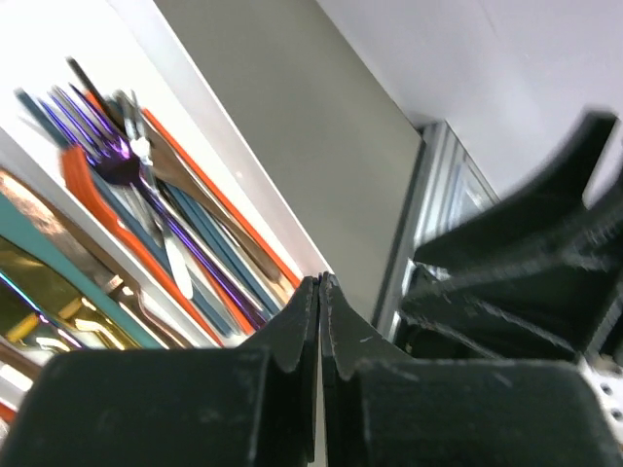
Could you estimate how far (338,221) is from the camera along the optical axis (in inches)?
14.47

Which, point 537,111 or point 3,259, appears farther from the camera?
point 537,111

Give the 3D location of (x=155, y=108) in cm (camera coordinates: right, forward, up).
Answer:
(-10.3, 24.1, 8.0)

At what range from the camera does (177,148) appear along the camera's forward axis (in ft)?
0.813

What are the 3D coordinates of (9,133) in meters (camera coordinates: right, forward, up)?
(-0.152, 0.186, 0.050)

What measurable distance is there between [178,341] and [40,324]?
0.076 meters

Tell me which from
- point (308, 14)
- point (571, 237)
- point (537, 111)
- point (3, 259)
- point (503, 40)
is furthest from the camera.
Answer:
point (537, 111)

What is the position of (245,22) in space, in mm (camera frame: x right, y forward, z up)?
(-56, 299, 167)

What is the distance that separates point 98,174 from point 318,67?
0.228m

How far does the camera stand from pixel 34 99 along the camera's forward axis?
196 millimetres

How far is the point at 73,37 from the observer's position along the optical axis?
209mm

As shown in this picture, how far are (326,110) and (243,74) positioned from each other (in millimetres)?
94

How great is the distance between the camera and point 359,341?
0.083 m

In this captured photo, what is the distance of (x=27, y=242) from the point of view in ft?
0.613

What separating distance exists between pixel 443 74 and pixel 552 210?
0.311 m

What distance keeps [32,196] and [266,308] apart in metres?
0.165

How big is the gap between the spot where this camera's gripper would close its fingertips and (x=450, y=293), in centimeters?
6.9

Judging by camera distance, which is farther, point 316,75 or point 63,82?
point 316,75

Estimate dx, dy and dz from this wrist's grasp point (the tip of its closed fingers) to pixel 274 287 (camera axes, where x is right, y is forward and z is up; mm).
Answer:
(-34, 147, -22)

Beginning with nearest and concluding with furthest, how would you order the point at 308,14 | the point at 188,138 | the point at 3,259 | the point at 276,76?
the point at 3,259 < the point at 188,138 < the point at 276,76 < the point at 308,14

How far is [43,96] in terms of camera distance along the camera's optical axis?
0.199 metres

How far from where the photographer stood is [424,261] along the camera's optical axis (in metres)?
0.235

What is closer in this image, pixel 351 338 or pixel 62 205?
pixel 351 338

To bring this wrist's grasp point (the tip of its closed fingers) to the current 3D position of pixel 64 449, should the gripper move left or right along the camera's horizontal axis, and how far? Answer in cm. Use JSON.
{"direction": "left", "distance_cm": 2.1}

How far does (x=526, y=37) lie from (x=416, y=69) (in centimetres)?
11.7

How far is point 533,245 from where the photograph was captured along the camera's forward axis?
161 mm

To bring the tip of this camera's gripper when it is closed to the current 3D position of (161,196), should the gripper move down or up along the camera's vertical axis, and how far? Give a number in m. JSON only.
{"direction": "up", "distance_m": 0.043}
